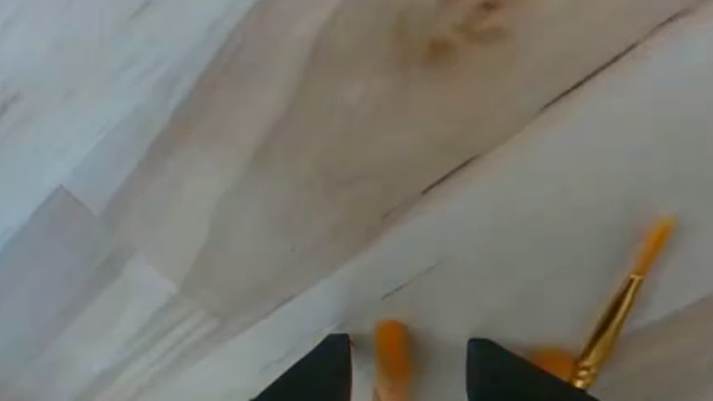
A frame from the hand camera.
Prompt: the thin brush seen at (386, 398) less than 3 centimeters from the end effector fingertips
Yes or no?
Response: yes

